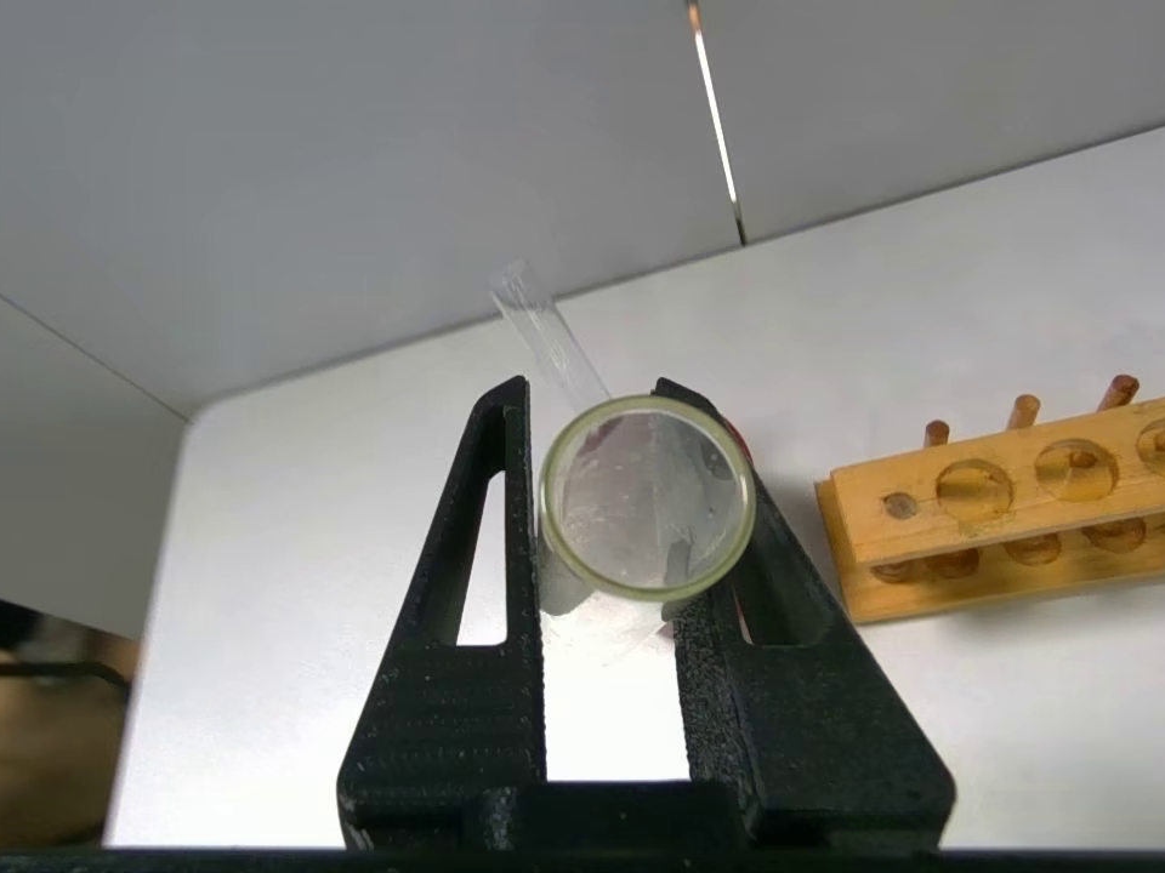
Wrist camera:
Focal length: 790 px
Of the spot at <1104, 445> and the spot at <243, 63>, the spot at <243, 63> is higher.
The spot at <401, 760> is 293 millimeters above the table.
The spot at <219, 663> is 0 millimeters above the table.
